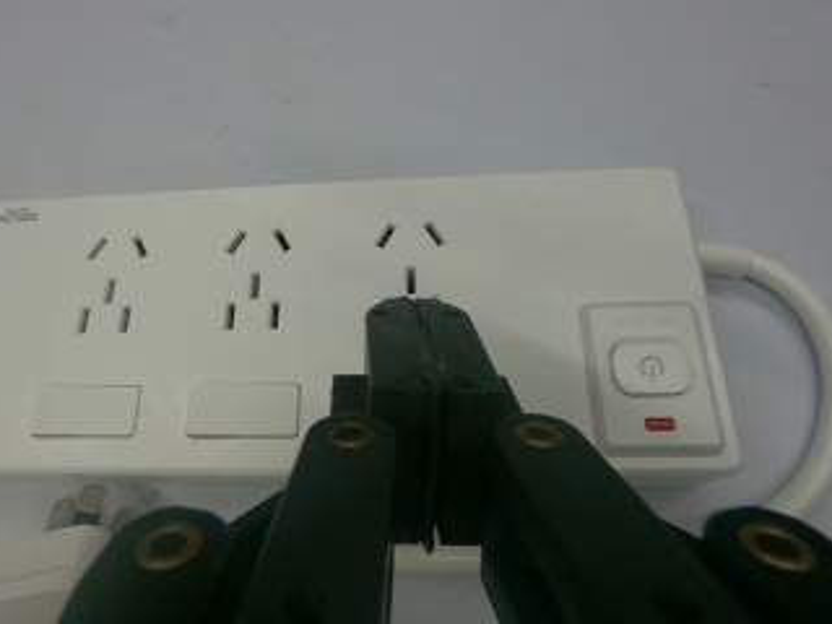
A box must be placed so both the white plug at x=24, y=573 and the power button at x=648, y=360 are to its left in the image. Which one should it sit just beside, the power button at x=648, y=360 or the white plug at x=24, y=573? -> the power button
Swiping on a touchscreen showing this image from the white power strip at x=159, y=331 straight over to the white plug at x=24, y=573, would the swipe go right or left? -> left
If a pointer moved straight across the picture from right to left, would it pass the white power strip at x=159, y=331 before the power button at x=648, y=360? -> no
